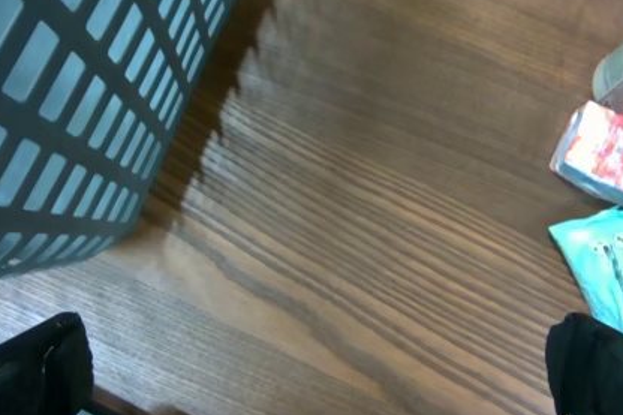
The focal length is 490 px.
**how far ahead of the gripper tips is the teal packet @ (619, 243) along its axis
Round it.**
Something like 20 centimeters.

**what's the side-to-side gap from the fingers to the teal packet @ (619, 243)
Round it.**
Maybe 20 centimeters right.

